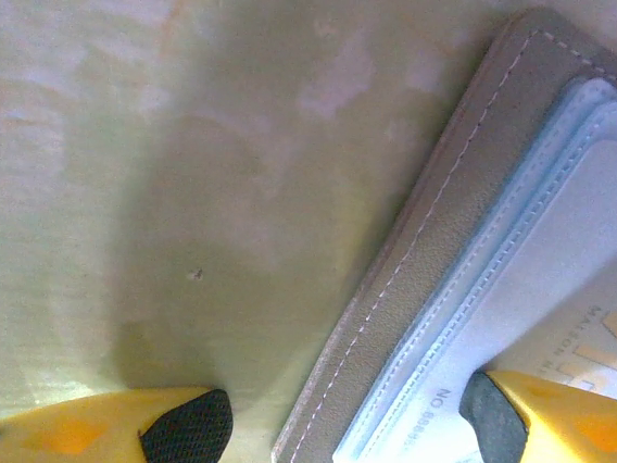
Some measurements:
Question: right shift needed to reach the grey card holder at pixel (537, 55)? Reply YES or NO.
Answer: YES

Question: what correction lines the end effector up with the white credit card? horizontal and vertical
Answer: right: 45 millimetres, up: 20 millimetres

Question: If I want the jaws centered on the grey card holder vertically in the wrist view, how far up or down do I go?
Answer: up: 64 millimetres

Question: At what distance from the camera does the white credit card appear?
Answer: 86 millimetres

